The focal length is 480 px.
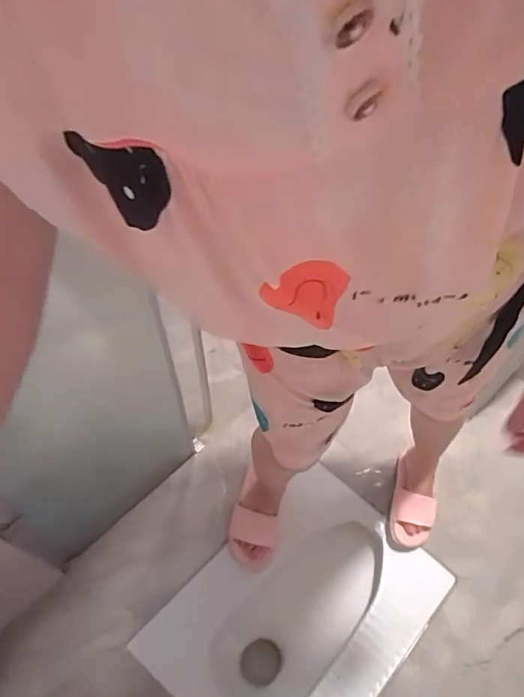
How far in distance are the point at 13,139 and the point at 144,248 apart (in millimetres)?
77

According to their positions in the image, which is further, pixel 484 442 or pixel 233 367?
pixel 233 367

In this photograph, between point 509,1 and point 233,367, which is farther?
point 233,367

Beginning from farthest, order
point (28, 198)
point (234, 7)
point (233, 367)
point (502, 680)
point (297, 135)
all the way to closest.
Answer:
point (233, 367) > point (502, 680) > point (28, 198) > point (297, 135) > point (234, 7)

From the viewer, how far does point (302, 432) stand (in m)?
0.621

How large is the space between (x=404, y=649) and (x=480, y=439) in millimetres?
546

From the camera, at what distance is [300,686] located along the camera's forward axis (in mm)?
941

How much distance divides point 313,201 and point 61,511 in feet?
3.206

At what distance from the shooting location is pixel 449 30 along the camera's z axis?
0.167m

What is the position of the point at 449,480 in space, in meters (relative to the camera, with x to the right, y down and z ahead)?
(0.462, 0.327, 1.111)

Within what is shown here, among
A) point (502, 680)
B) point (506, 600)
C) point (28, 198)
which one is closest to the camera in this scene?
point (28, 198)

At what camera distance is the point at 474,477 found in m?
1.122

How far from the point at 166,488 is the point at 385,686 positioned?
2.066 feet

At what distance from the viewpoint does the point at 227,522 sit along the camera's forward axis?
1051 millimetres

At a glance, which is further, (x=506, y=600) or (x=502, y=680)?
(x=506, y=600)

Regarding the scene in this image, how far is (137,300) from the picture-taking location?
3.480 feet

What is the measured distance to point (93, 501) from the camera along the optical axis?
1.039 metres

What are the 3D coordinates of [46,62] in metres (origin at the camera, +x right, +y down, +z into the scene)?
(-0.072, -0.095, 0.195)

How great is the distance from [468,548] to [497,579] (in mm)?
91

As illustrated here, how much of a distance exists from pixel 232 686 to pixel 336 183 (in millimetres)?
1039

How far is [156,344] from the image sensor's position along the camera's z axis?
1087 mm

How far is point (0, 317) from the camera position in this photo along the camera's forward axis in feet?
1.326

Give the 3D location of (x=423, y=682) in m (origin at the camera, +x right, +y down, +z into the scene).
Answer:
(0.325, 0.680, 0.857)
